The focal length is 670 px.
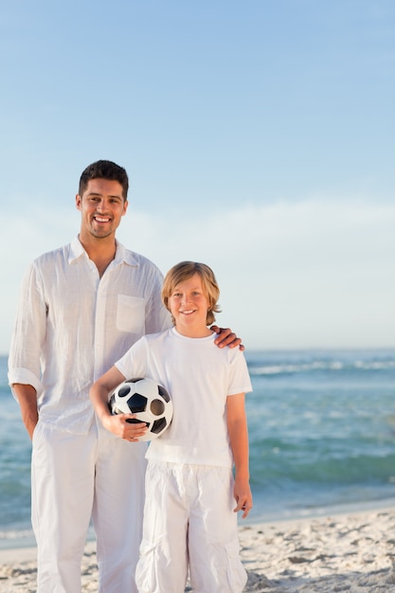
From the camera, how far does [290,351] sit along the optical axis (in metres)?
70.5

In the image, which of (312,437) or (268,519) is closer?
(268,519)

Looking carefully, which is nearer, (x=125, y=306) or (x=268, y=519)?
(x=125, y=306)

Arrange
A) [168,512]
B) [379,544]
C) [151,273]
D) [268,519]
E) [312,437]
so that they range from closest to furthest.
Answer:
[168,512], [151,273], [379,544], [268,519], [312,437]

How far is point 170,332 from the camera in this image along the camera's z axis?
3354 millimetres

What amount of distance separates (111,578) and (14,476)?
6.79 meters

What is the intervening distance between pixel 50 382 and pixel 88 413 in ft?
0.93

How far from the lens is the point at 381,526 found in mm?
6469

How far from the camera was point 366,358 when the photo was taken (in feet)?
165

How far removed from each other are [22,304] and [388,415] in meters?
14.3

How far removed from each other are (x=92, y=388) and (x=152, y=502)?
626 millimetres

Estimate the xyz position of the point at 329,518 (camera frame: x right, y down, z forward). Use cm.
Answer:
(141, 237, 721)

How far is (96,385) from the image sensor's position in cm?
330

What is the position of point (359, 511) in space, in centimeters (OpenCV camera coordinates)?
(189, 250, 786)

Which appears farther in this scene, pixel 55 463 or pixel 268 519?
pixel 268 519

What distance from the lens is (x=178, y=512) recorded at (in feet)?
9.99

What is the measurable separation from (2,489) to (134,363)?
21.6 ft

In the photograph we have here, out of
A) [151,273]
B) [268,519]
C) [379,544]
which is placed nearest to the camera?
[151,273]

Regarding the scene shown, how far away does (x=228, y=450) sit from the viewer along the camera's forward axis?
3.17 metres

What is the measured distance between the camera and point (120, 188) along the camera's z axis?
3521mm

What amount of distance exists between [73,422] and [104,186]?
3.96 feet

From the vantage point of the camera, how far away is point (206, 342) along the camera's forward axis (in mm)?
3299

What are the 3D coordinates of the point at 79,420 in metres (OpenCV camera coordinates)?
(-0.59, 0.62, 3.39)
